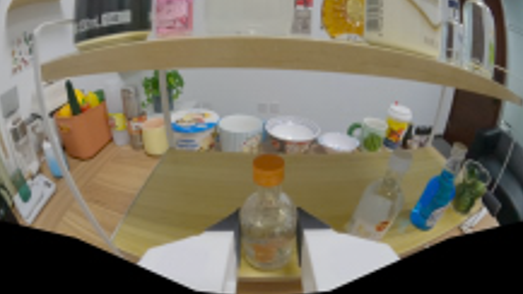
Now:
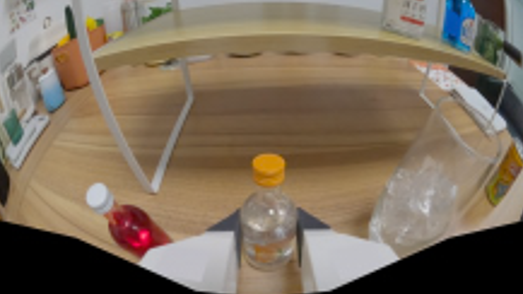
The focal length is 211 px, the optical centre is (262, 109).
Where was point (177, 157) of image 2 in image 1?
hidden
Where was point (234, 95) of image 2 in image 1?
hidden
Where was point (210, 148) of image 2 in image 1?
hidden
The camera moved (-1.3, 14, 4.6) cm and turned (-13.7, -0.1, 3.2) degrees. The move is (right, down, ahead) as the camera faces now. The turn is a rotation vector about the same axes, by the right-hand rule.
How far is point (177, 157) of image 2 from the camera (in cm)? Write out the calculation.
Match in image 1: hidden, so can't triangulate
Depth ≈ 24.6 cm
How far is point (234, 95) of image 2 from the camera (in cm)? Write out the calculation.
Match in image 1: hidden, so can't triangulate
Depth ≈ 36.9 cm
